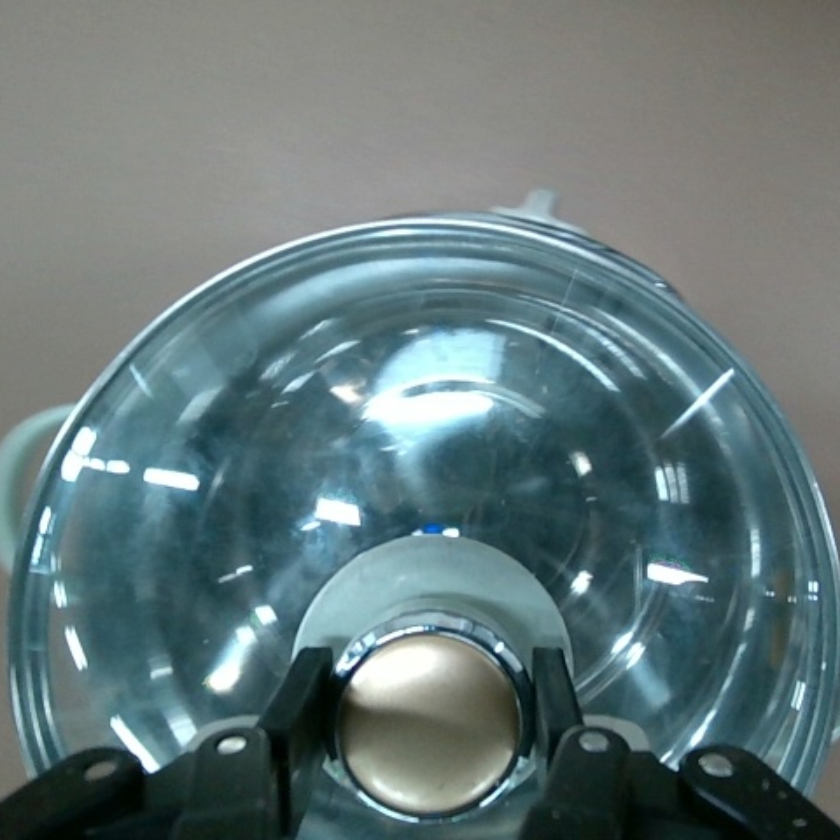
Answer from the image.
width across the copper-coloured knob at pixel (433,728) (cm)	3.9
